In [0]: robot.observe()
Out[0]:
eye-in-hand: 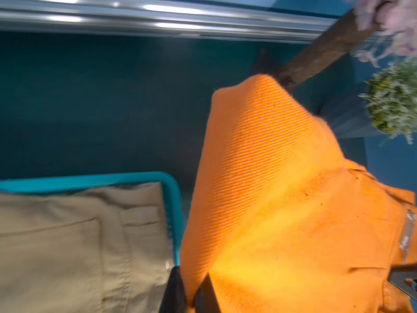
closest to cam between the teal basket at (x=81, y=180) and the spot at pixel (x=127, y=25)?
teal basket at (x=81, y=180)
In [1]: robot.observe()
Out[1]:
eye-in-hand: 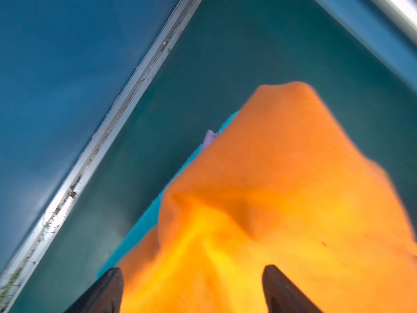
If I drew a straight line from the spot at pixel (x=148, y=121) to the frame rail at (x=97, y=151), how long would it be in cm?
8.3
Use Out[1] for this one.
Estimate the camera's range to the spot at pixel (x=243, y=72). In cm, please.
26.2
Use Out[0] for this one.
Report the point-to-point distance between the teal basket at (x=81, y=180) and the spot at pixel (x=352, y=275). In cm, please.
35.2
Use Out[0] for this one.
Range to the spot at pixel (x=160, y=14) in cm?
32.5
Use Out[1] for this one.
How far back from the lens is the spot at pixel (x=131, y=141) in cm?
24.1
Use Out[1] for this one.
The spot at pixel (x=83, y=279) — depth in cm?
23.4
